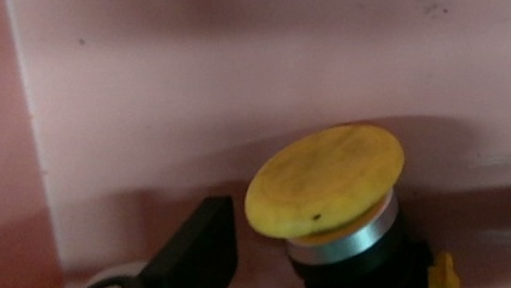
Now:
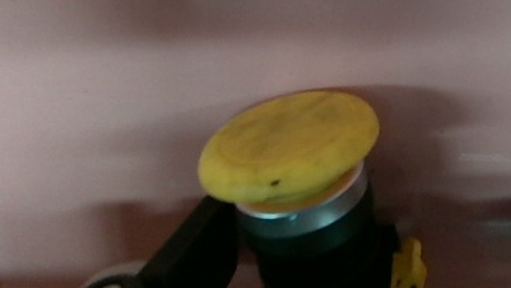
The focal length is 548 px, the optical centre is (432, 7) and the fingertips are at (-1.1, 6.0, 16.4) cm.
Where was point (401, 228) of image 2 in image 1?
[432, 240]
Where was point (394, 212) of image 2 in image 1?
[424, 223]
